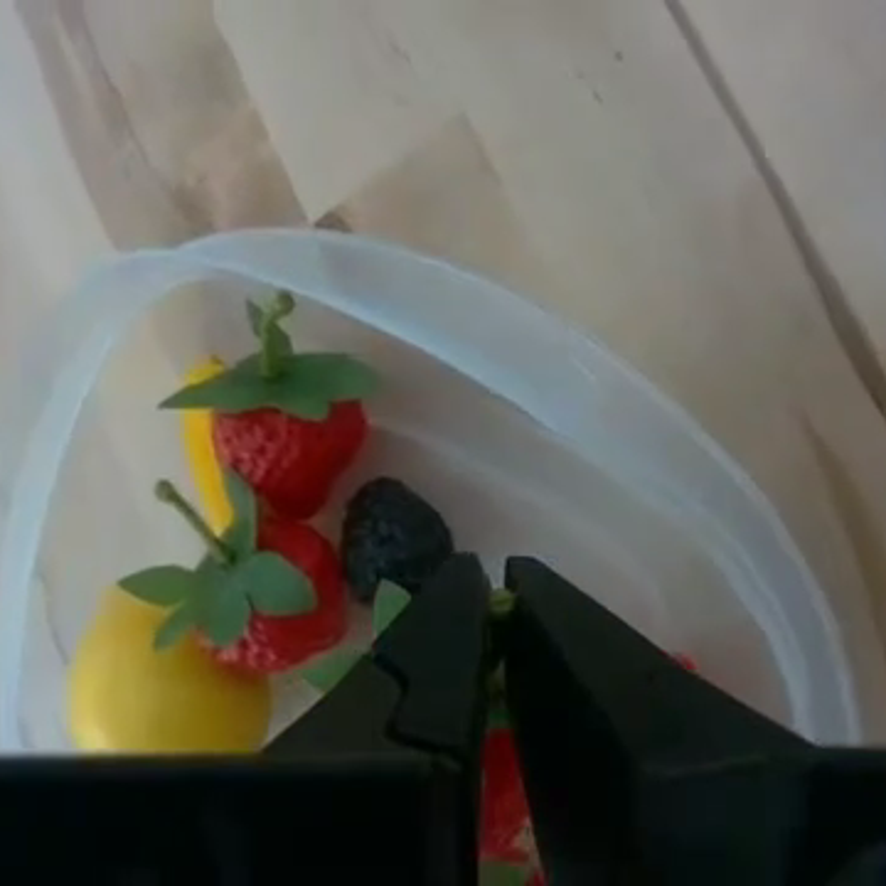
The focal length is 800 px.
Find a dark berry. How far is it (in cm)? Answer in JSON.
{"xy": [397, 542], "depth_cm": 15.4}
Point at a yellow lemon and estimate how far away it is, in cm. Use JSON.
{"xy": [156, 702], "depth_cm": 16.0}
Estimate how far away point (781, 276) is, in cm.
13.8
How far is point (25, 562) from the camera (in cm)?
24.6
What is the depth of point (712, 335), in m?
0.144
